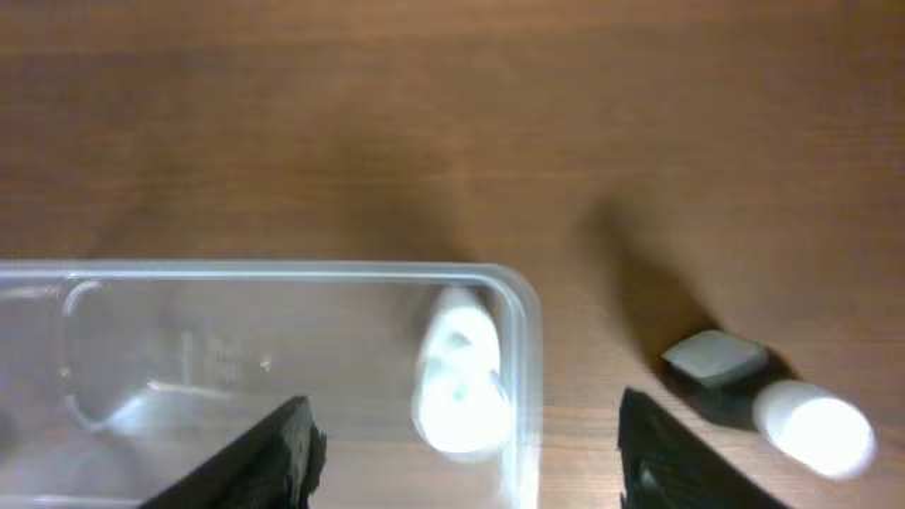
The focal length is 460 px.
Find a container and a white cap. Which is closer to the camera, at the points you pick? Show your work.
Container: at (159, 351), depth ≈ 30.8 cm
White cap: at (815, 426), depth ≈ 17.9 cm
Compare the depths: 17.9 < 30.8
Closer: white cap
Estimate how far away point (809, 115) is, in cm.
28.2
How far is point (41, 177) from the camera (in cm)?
31.1
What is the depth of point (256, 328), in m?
0.304
